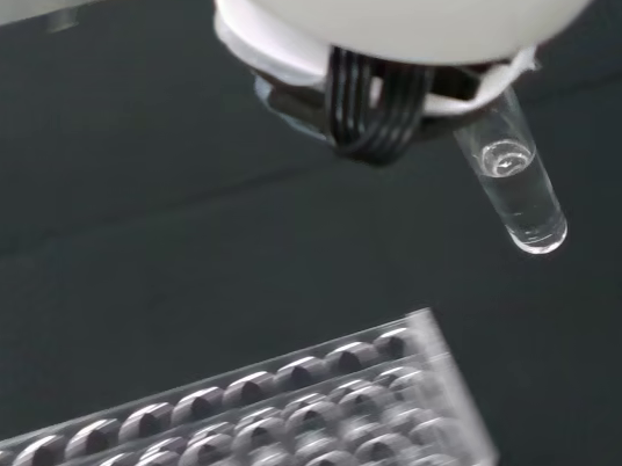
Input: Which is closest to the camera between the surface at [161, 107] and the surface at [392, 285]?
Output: The surface at [392, 285]
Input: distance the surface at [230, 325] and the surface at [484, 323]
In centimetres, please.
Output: 15 cm
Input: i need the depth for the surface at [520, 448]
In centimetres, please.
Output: 37 cm
